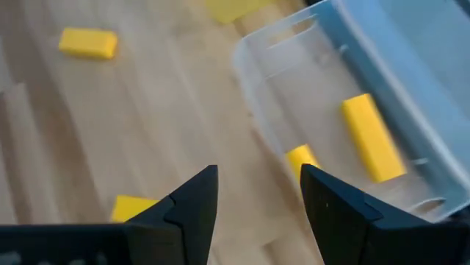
(1) Would the yellow bar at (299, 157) require a move to the left to line up with the stationary gripper? True or false?
Solution: True.
(2) To get to the yellow block at (379, 154), must the yellow bar move right or left in the picture?
Solution: Right.
